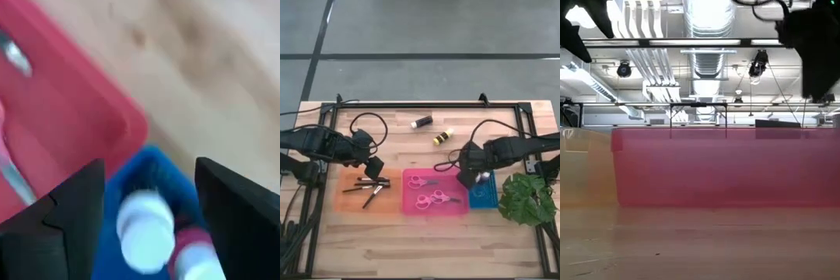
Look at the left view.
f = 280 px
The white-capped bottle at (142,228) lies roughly 4 cm from the fingertips.
